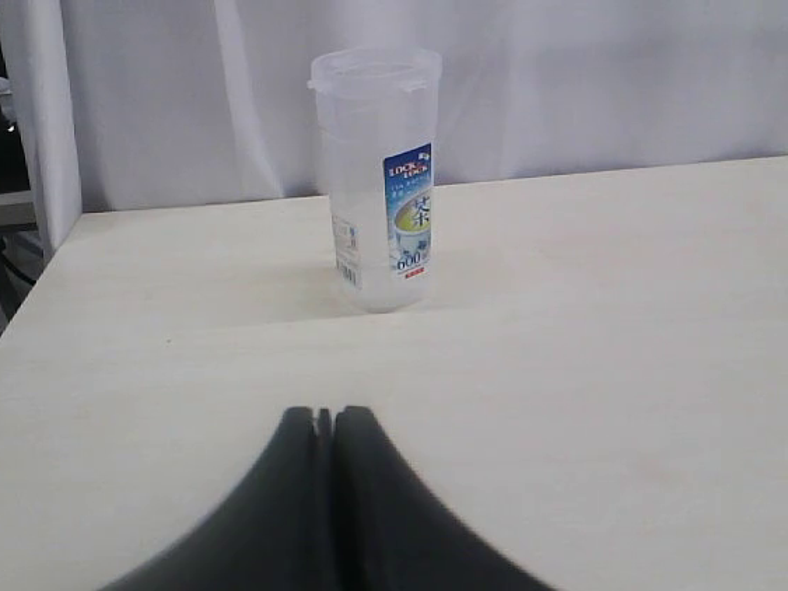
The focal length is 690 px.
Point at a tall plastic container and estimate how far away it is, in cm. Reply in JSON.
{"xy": [375, 94], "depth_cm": 40.8}
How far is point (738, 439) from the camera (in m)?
0.367
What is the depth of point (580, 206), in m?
0.618
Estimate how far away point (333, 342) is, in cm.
47.1
